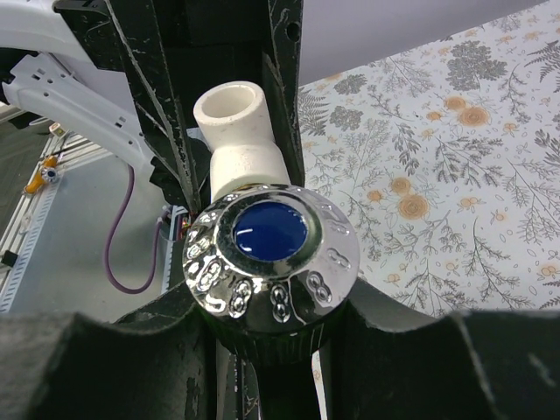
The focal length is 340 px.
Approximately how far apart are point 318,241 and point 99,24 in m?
0.275

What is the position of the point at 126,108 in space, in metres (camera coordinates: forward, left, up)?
(0.773, 0.345, 0.234)

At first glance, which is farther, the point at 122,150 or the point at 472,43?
the point at 472,43

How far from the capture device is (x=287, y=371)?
0.099 meters

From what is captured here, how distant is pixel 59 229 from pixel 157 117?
665mm

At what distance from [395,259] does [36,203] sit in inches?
32.19

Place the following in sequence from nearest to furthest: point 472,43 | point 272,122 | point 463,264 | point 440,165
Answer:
1. point 272,122
2. point 463,264
3. point 440,165
4. point 472,43

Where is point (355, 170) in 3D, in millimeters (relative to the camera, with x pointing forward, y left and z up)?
(535, -120, 64)

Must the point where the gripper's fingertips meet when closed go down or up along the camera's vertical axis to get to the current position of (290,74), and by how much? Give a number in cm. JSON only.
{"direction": "up", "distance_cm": 8.7}

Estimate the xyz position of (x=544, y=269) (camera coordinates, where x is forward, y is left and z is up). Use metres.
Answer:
(0.370, -0.291, -0.063)

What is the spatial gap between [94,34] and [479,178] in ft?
1.526

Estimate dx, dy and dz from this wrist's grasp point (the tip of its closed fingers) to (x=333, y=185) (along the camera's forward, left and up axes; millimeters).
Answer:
(383, -88, 57)

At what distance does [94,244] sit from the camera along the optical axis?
650 mm

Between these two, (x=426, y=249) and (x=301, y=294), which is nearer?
(x=301, y=294)

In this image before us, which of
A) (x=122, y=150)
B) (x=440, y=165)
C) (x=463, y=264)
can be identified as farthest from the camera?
(x=440, y=165)

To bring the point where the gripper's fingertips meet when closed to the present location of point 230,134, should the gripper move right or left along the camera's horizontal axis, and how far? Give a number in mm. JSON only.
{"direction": "left", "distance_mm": 19}

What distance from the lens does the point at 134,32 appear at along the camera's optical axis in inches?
6.07

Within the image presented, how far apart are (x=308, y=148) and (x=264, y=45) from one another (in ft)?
1.382

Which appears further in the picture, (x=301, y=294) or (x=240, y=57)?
(x=240, y=57)

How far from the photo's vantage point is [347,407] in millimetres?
81

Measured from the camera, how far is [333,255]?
0.090 meters

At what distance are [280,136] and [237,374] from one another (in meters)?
0.349

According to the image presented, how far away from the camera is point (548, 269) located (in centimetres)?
36.9

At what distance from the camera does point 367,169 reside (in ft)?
1.731

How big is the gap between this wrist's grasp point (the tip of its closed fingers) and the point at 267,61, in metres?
0.102

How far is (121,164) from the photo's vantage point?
77.0 cm

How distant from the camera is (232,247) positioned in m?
0.089
